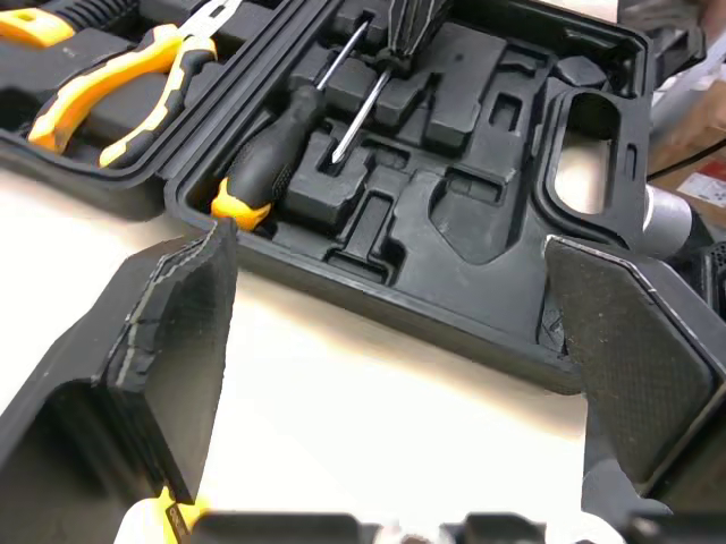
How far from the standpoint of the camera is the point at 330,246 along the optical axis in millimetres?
193

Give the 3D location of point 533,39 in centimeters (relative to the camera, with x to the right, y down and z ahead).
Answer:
(10.7, -14.7, 27.9)

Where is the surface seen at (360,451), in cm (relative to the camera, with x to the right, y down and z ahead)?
(-0.1, 6.5, 16.0)

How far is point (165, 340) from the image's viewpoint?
0.060 metres

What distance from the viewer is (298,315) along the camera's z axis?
0.187 meters

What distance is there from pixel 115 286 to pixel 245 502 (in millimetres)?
114

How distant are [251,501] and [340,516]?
4.78 inches

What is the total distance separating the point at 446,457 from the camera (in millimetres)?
161

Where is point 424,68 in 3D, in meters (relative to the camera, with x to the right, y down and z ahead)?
(0.034, -0.113, 0.247)

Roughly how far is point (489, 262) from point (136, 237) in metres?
0.157

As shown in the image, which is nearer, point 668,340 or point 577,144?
point 668,340

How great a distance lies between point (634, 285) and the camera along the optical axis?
0.070 metres

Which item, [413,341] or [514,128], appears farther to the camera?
[514,128]

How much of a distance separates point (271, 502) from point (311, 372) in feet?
0.156

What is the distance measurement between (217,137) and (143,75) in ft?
0.208

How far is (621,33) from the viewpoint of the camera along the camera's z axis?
26.1cm

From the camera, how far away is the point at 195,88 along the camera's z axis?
21.4 centimetres

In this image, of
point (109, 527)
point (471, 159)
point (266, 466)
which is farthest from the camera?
point (471, 159)

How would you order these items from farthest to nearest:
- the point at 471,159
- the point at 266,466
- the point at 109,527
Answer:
1. the point at 471,159
2. the point at 266,466
3. the point at 109,527

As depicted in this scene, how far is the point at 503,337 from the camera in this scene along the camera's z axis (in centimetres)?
16.2

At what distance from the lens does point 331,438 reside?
0.532ft

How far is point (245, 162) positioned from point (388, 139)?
0.075m

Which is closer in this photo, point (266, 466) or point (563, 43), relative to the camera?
point (266, 466)
